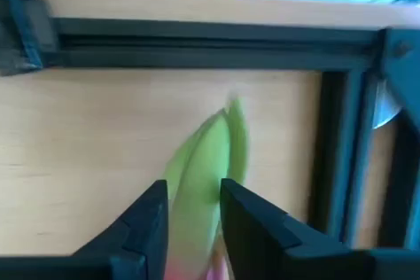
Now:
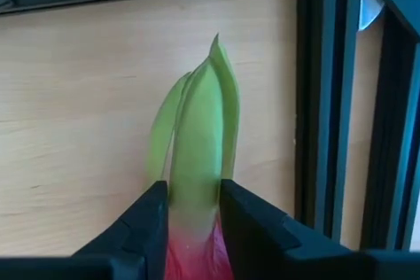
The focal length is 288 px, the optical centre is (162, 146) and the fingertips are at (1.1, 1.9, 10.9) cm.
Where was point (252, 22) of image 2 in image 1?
[274, 104]
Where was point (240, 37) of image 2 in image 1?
[262, 116]
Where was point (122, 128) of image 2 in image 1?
[136, 187]
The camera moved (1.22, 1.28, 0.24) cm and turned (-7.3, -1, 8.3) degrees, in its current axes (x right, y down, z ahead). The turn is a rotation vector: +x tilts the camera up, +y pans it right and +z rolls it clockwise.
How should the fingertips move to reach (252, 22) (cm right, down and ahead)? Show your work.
In image 1: (274, 104)
Lens distortion: small
Without the rotation = (274, 104) rotated by (7.3, 1, -8.3) degrees = (273, 48)
Disparity in y = 48 - 22 = 26 px
Pixels from centre = 48 - 146 = -98 px
Depth = (focal length * move down - pixels from centre * move ahead) / disparity = (288 * 1.28 - (-98) * 0.24) / 26 = (368.64 - (-23.52)) / 26 = 392.16 / 26 = 15.1 cm
Right of the camera = (x - centre x) * depth / focal length = (252 - 162) * 15.1 / 288 = 4.7 cm
Down from the camera = (y - centre y) * depth / focal length = (22 - 146) * 15.1 / 288 = -6.5 cm
From the fingertips = (right, down, depth) - fingertips = (4.7, -6.5, 15.1) - (1.1, 1.9, 10.9) = (3.6, -8.4, 4.2) cm
Would the fingertips close on that exact spot? no
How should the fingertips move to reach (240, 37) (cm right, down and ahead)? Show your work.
In image 1: (262, 116)
Lens distortion: small
Without the rotation = (262, 116) rotated by (7.3, 1, -8.3) degrees = (262, 63)
Disparity in y = 63 - 37 = 26 px
Pixels from centre = 63 - 146 = -83 px
Depth = (focal length * move down - pixels from centre * move ahead) / disparity = (288 * 1.28 - (-83) * 0.24) / 26 = (368.64 - (-19.92)) / 26 = 388.56 / 26 = 14.9 cm
Right of the camera = (x - centre x) * depth / focal length = (240 - 162) * 14.9 / 288 = 4.0 cm
Down from the camera = (y - centre y) * depth / focal length = (37 - 146) * 14.9 / 288 = -5.6 cm
From the fingertips = (right, down, depth) - fingertips = (4.0, -5.6, 14.9) - (1.1, 1.9, 10.9) = (2.9, -7.5, 4.0) cm
Would the fingertips close on that exact spot? no
